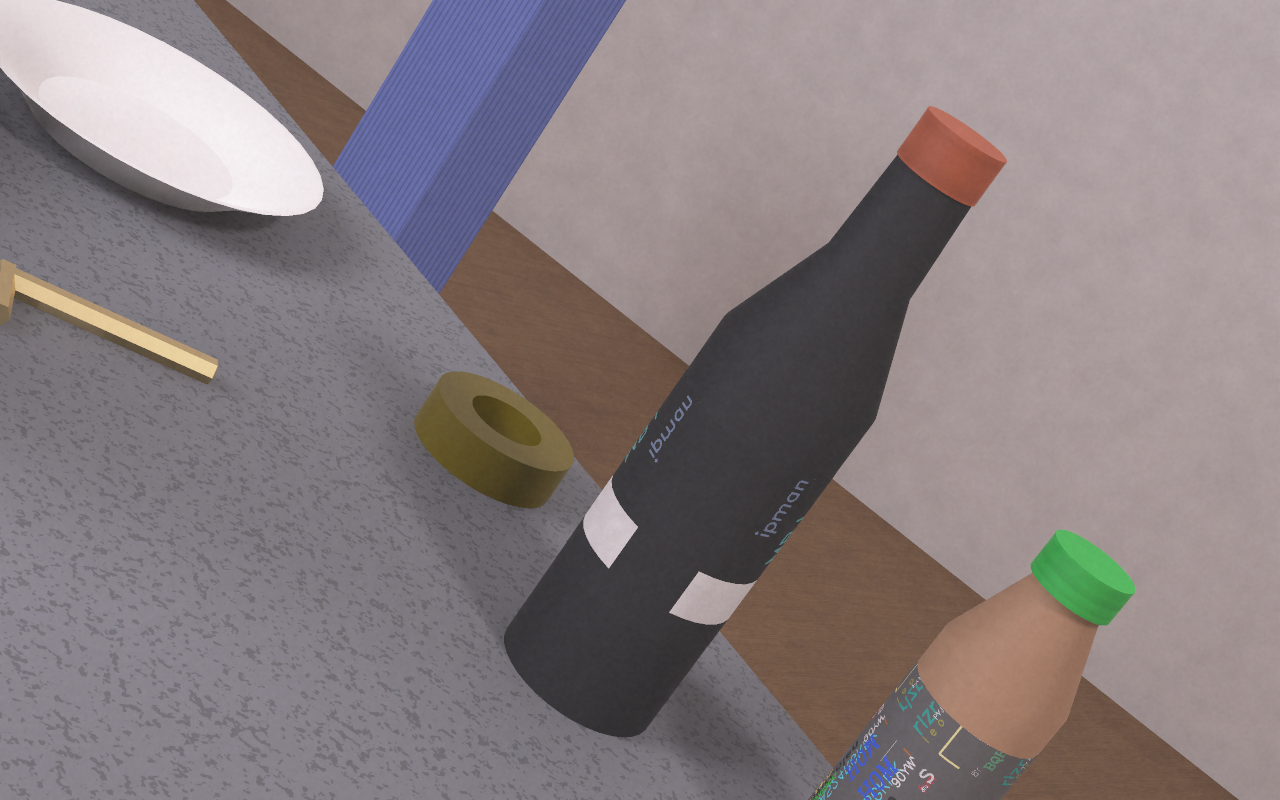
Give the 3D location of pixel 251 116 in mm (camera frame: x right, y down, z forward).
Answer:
(-178, -130, 948)

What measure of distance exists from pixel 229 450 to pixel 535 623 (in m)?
0.122

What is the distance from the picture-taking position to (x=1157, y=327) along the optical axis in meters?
3.536

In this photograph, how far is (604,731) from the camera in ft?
2.292

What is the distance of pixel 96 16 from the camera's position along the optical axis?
3.052ft

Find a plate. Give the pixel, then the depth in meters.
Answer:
[151,114], 0.920 meters

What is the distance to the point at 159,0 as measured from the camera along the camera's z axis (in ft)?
3.511

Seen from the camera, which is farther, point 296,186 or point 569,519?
point 296,186

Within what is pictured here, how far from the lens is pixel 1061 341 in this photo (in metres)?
3.598

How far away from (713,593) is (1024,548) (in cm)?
307.3

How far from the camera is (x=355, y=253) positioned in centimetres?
93.4

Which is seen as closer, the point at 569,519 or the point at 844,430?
the point at 844,430

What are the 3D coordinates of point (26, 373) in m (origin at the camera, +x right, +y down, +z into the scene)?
(-0.201, -0.009, 0.678)

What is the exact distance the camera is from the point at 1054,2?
3.518 meters

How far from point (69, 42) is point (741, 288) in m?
2.911

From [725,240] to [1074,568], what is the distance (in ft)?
10.430

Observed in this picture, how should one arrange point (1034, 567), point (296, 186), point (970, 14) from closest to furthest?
point (1034, 567), point (296, 186), point (970, 14)

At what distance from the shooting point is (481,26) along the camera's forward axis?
2.311 metres
